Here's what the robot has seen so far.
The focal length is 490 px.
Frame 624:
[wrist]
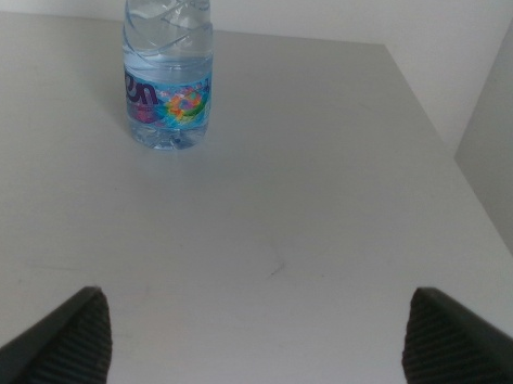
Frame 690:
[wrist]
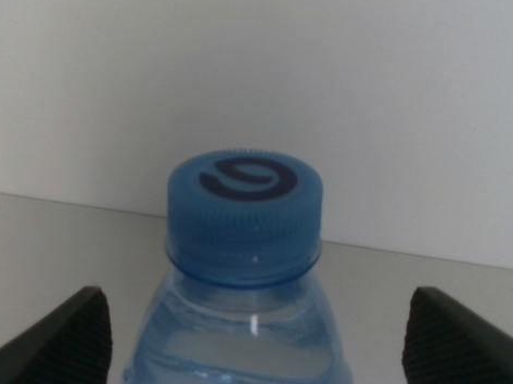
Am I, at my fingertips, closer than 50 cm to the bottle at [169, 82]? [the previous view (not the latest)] yes
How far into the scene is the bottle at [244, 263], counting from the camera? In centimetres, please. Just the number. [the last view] 33.7
